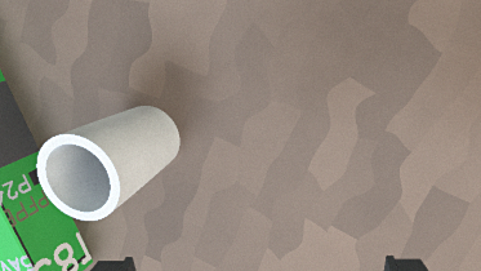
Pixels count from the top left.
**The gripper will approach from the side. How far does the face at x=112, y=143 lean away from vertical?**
1 deg

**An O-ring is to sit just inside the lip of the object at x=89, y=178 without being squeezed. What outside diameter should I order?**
2.5 cm

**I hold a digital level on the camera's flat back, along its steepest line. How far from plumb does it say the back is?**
65 deg

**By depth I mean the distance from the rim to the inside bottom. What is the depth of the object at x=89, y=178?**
4.3 cm

